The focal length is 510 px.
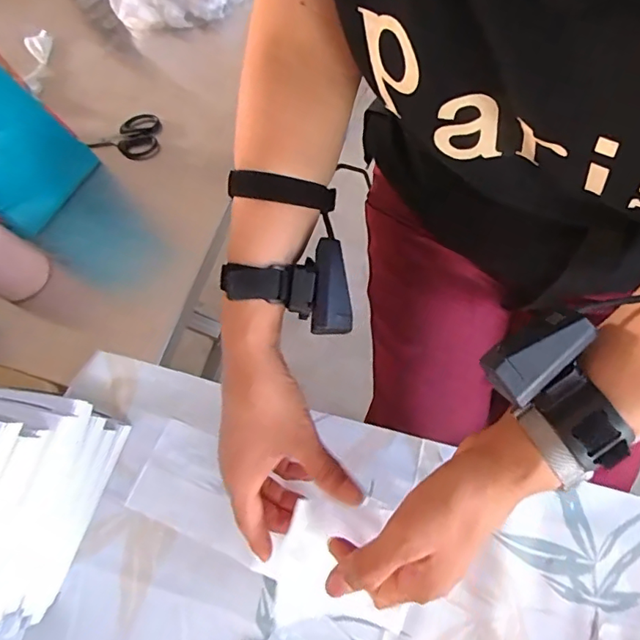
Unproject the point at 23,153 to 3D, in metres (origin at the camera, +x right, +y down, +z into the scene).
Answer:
(-0.343, -0.202, 0.612)

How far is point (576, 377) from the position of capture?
1.005 feet

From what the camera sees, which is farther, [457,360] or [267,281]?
[457,360]

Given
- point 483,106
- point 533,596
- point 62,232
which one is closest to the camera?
point 483,106

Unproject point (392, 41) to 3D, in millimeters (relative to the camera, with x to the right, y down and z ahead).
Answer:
(40, -154, 253)

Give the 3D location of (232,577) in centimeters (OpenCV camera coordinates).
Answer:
(-6.7, 20.4, 48.1)

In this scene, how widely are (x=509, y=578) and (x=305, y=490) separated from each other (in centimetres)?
17.7

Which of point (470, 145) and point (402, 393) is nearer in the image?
point (470, 145)

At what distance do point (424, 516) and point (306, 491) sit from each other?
156mm

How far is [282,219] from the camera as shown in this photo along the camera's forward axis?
376 mm

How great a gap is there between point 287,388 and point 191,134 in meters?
0.478

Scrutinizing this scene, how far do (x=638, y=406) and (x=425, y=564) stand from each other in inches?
6.23

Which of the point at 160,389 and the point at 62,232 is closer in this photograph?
the point at 160,389

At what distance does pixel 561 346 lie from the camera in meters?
0.300

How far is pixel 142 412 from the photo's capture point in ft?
1.737

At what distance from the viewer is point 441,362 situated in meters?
0.480

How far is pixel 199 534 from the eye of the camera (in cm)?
49.7

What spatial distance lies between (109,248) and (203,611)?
1.430 ft

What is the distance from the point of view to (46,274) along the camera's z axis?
660 millimetres

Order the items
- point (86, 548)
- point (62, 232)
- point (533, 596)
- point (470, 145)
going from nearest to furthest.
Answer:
1. point (470, 145)
2. point (533, 596)
3. point (86, 548)
4. point (62, 232)

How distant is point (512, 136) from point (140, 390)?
0.418 meters

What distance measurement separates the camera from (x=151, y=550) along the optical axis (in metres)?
0.497

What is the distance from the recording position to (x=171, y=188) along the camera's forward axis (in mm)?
704
